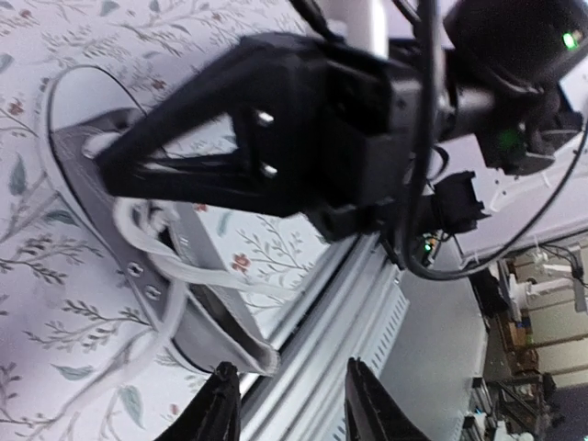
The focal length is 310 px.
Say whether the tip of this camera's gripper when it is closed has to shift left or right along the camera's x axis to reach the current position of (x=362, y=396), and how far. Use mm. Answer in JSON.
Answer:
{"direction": "right", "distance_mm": 18}

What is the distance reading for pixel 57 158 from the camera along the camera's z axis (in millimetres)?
158

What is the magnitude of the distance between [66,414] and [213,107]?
0.206 m

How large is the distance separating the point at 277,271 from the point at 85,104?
22.0 centimetres

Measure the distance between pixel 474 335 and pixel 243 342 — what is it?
2.340 ft

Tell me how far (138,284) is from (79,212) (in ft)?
0.204

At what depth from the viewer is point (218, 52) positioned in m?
0.329

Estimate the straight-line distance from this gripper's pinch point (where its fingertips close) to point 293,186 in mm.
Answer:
68

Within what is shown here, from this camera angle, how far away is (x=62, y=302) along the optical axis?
0.163 meters

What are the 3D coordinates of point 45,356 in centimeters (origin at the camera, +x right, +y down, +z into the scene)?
(-15.6, 8.9, 14.3)

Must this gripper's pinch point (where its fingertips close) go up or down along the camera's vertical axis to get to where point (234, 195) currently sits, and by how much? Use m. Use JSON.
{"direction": "up", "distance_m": 0.060}

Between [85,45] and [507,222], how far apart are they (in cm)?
82.3

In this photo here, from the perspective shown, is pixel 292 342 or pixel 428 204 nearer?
pixel 292 342

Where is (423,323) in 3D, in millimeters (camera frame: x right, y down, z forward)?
(219, 179, 469)

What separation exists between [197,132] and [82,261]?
0.158m

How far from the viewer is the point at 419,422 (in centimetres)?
39.2

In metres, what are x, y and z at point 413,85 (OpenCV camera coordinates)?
(0.037, -0.039, 0.084)

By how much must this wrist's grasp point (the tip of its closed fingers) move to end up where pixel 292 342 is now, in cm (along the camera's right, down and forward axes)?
(0.1, 6.9, 19.1)

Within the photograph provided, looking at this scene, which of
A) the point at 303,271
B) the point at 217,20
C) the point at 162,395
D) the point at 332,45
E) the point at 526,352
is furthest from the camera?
the point at 526,352

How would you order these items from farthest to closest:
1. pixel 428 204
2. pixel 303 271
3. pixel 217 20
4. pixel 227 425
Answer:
pixel 428 204, pixel 217 20, pixel 303 271, pixel 227 425

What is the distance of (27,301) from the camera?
145 millimetres

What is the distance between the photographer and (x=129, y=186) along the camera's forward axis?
104 millimetres

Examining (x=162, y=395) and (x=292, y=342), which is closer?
(x=162, y=395)

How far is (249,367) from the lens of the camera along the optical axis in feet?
0.562

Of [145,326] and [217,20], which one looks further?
[217,20]

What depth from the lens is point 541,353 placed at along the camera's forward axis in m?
3.216

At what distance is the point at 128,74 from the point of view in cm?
24.1
